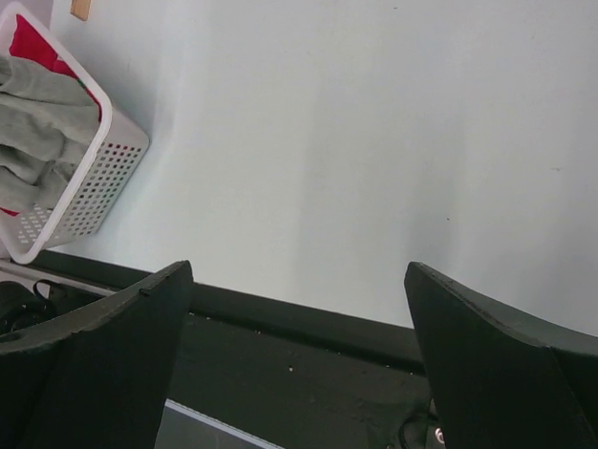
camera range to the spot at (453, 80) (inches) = 14.5
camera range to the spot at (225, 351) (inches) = 18.2
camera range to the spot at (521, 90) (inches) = 13.4
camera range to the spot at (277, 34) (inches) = 18.5
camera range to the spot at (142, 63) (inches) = 23.0
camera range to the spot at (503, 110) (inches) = 13.6
